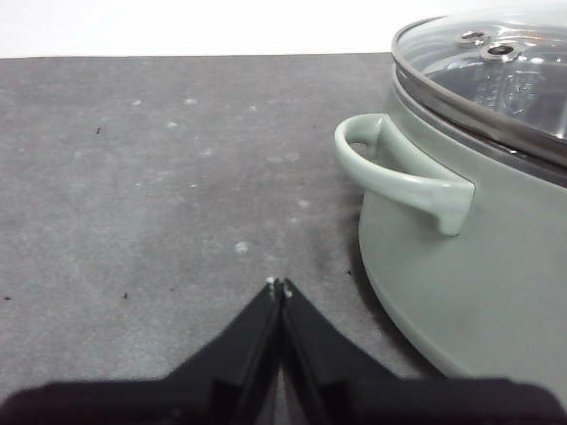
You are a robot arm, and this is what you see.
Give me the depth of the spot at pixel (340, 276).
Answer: 12.0 in.
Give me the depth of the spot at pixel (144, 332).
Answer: 10.4 in.
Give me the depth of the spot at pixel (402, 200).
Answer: 6.9 in.
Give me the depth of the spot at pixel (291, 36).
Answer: 28.6 in.
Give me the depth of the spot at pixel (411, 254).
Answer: 8.3 in.
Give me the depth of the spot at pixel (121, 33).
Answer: 27.2 in.
